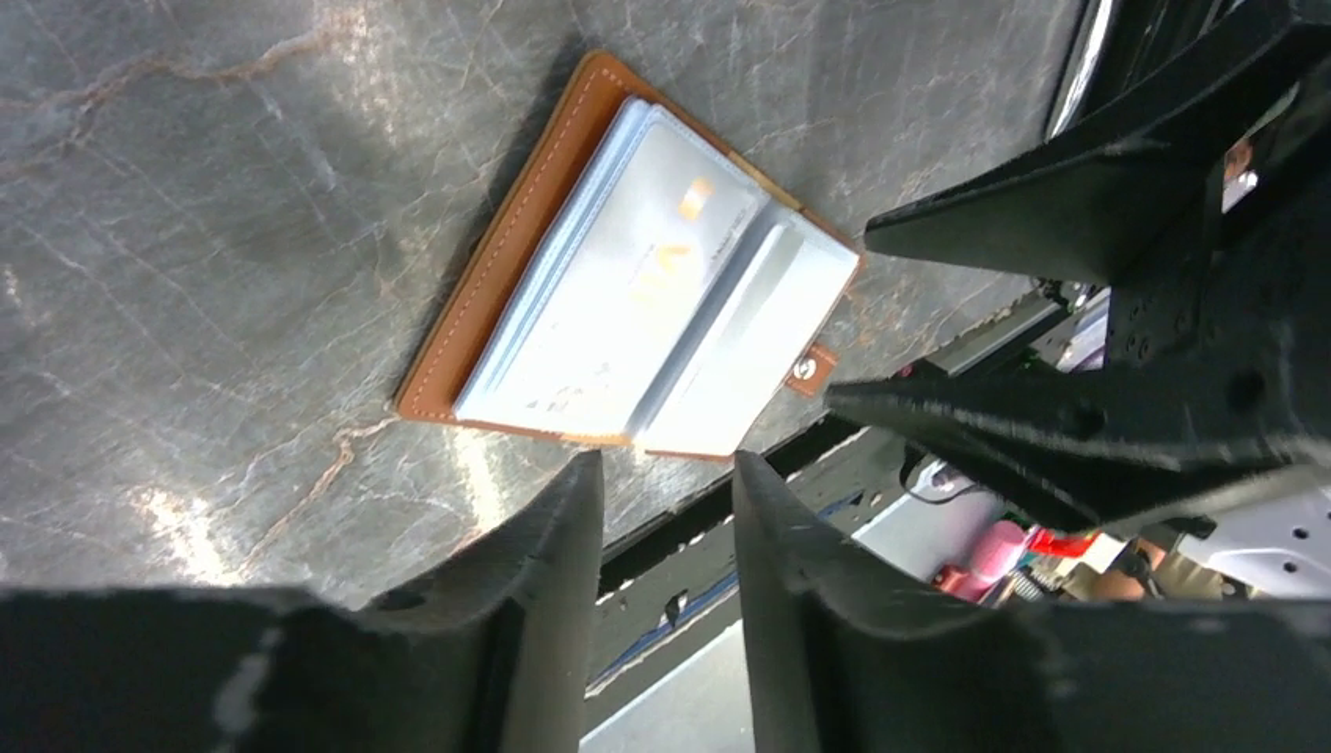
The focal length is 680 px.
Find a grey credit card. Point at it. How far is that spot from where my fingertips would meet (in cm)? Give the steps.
Where the fingertips would meet: at (667, 463), depth: about 14.9 cm
Grey credit card: at (634, 251), depth: about 18.8 cm
Ahead = object depth - fingertip depth = 18.8 - 14.9 = 3.9 cm
Right of the fingertips: about -1.0 cm
Down from the fingertips: about -5.4 cm
Distance = sqrt(ahead^2 + right^2 + down^2) = sqrt(3.9^2 + (-1.0)^2 + (-5.4)^2) = 6.7 cm
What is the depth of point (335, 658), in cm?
3.9
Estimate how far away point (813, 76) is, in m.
0.209
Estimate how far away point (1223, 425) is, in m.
0.119
